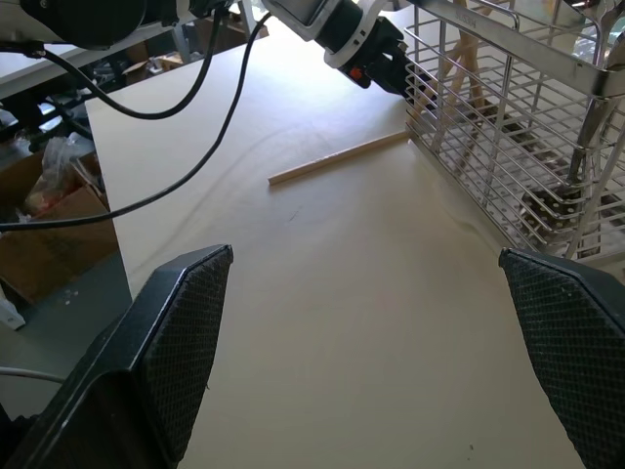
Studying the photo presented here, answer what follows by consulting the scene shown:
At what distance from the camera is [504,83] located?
200 millimetres

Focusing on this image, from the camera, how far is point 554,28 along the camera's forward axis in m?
0.214

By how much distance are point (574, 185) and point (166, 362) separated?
21.4cm

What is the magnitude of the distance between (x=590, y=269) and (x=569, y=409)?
0.091 feet

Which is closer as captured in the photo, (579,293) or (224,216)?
(579,293)

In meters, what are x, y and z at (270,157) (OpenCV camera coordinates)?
(-0.038, -0.082, 0.412)

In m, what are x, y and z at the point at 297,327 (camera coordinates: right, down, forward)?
(-0.006, 0.061, 0.253)

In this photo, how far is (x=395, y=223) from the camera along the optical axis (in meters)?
0.309

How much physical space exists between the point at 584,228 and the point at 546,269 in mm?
176

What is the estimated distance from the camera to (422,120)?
0.373 meters

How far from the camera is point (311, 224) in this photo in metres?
0.326

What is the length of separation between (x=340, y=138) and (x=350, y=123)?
3.1 centimetres

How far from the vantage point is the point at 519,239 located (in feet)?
0.871

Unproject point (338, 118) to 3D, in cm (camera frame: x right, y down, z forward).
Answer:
(3.7, -13.5, 44.7)

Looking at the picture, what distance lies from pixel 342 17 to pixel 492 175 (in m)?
0.200

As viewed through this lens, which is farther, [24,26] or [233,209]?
[233,209]

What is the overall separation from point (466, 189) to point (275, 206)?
163mm

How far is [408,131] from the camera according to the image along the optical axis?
391mm

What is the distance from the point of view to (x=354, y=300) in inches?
10.29

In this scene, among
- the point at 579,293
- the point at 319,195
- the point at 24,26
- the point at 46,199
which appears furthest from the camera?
the point at 46,199

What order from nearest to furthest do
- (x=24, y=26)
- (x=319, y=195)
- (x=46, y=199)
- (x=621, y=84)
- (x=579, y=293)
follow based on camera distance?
(x=579, y=293) → (x=621, y=84) → (x=24, y=26) → (x=319, y=195) → (x=46, y=199)

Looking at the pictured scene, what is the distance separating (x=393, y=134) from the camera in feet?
1.292

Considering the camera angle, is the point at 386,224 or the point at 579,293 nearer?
the point at 579,293
